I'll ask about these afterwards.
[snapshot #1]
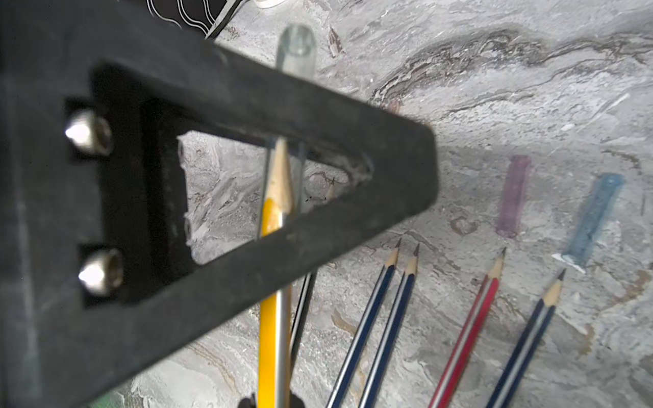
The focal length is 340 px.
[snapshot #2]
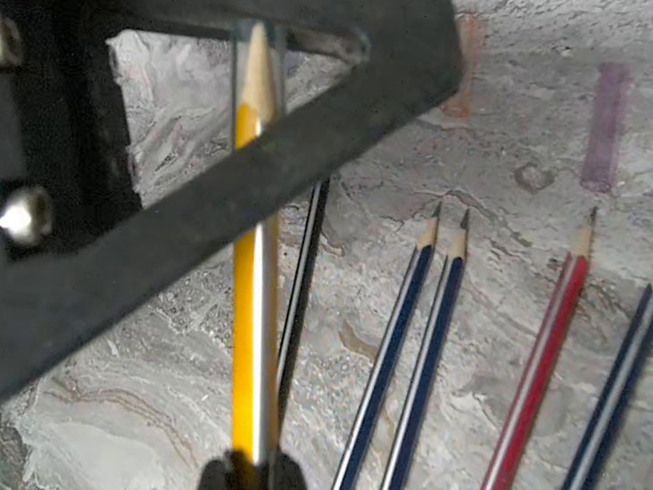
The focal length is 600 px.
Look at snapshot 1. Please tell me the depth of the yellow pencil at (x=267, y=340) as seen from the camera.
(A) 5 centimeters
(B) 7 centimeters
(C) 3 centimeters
B

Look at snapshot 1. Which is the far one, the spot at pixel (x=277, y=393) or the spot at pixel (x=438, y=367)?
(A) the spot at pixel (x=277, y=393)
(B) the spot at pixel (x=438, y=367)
B

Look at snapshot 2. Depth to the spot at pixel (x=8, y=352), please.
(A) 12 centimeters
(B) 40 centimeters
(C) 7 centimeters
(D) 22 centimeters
C

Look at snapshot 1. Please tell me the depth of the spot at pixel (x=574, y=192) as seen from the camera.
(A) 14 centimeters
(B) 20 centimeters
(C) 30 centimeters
B

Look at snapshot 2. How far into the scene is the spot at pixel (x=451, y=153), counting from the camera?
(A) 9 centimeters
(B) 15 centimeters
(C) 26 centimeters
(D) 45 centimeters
C

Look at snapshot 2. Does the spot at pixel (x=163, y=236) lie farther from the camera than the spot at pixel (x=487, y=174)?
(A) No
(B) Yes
A

